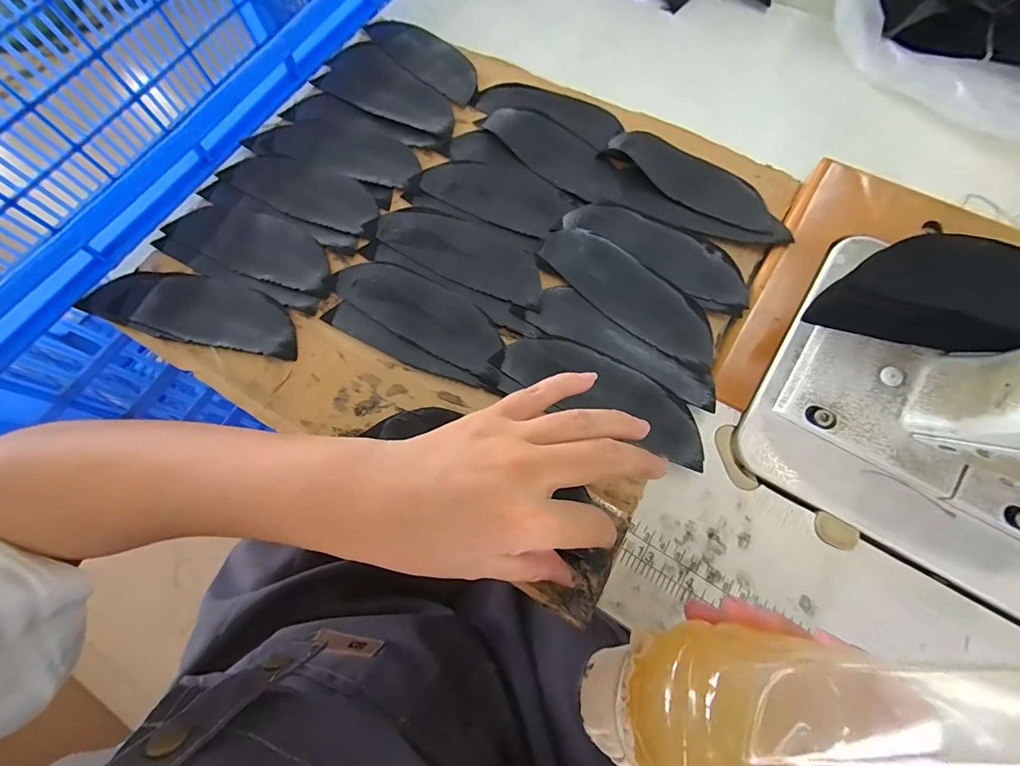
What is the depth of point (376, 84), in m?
0.360
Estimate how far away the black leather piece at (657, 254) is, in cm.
30.1
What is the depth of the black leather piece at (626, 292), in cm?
29.3
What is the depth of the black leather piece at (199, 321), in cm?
30.1
